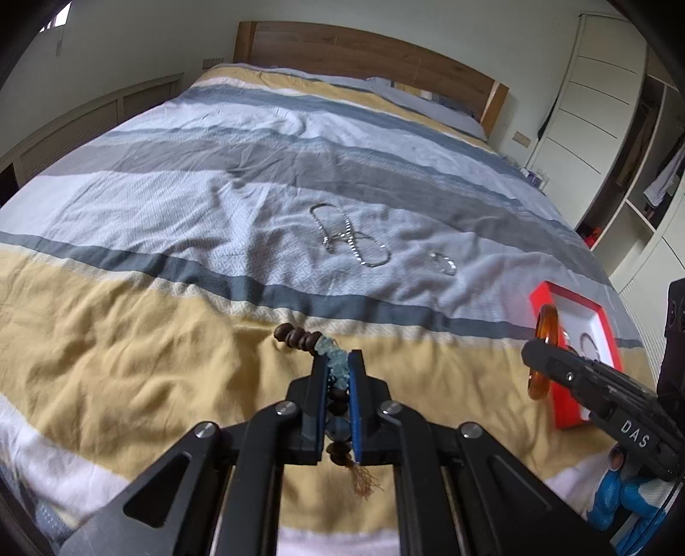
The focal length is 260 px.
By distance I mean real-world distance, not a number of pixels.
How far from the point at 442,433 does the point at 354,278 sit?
19.7 cm

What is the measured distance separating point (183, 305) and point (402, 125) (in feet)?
3.29

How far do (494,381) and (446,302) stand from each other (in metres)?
0.10

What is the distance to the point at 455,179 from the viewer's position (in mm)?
547

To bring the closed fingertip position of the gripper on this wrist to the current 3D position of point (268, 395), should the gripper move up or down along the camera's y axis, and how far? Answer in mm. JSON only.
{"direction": "down", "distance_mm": 38}

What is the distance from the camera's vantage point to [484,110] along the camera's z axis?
1311mm

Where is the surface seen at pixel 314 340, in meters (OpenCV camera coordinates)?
(-0.012, 0.026, 0.127)

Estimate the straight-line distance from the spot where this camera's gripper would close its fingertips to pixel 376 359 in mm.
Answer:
84

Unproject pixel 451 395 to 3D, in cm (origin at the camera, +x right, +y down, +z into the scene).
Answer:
(9.3, 8.9, 19.2)

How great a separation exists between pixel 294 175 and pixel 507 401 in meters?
0.40

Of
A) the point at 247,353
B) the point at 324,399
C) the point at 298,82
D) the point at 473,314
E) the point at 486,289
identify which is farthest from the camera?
the point at 298,82

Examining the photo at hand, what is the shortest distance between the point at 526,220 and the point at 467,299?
1.388 ft

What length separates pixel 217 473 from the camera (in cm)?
5.6

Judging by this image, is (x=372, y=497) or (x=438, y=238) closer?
(x=372, y=497)

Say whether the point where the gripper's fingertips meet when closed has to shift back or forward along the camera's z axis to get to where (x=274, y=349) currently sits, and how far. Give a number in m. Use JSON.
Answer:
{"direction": "forward", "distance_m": 0.060}

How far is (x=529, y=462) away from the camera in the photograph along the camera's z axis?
15.6 cm

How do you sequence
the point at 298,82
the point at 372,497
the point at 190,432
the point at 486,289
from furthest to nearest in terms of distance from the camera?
1. the point at 298,82
2. the point at 486,289
3. the point at 372,497
4. the point at 190,432

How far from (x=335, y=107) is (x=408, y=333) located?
95.2 centimetres

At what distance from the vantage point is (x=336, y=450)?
92mm

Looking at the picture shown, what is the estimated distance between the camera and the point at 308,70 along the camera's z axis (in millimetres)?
1225

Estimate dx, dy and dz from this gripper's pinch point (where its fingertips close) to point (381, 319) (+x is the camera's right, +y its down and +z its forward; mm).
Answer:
(38, -7, 102)

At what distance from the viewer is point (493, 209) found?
0.48 meters

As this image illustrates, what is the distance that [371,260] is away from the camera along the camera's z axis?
0.913ft

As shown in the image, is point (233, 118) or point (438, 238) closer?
point (438, 238)

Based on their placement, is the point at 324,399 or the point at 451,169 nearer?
the point at 324,399

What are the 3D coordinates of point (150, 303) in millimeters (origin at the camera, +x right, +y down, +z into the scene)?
(-160, 13, 182)

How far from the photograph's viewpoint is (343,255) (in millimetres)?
275
